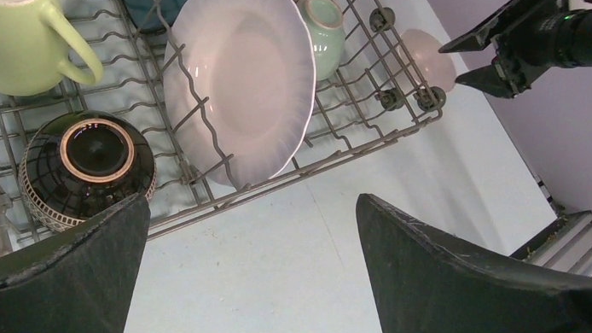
Which way should the yellow-green mug slide to get closer to the centre of the photo, right or left?
right
Relative to the yellow-green mug, is steering to the right a move toward or away from it?
away from
